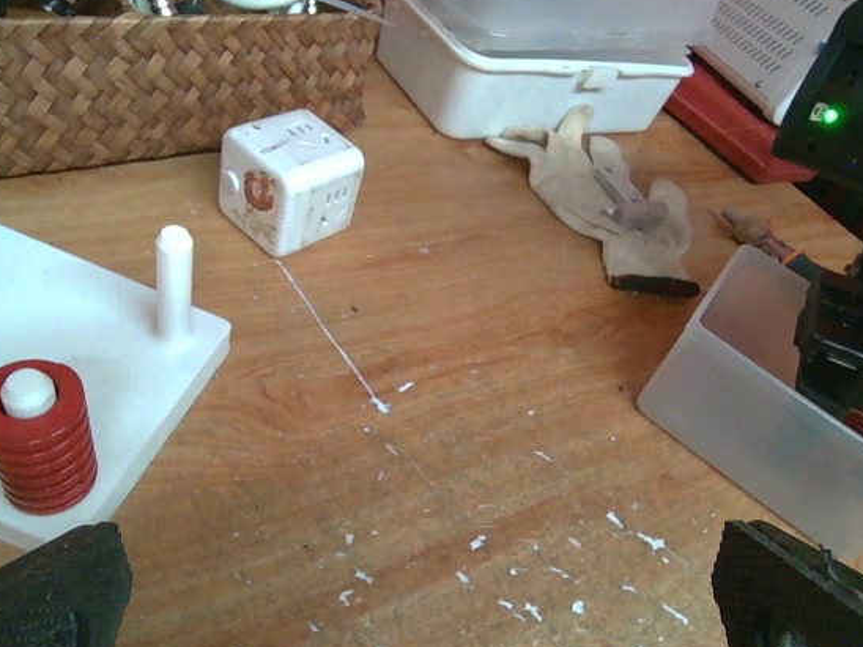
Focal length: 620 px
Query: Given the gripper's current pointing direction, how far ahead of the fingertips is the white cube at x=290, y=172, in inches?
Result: 9.5 inches
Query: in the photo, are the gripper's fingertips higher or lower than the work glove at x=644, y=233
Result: lower
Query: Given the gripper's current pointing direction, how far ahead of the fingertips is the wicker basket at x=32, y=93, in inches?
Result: 9.8 inches
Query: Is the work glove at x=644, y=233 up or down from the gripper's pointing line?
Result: down
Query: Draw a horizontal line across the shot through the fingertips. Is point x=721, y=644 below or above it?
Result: below
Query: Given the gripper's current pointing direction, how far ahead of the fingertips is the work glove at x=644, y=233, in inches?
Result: 14.9 inches
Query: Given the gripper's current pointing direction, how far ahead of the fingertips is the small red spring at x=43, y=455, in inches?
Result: 3.1 inches
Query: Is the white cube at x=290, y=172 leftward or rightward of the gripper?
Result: left
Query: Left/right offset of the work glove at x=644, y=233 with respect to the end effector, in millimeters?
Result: 167 millimeters right
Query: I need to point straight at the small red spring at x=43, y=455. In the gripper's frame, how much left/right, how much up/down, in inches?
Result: 4.5 inches left and 1.6 inches down
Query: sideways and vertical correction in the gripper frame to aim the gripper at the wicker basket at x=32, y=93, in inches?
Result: 7.6 inches left and 2.0 inches up
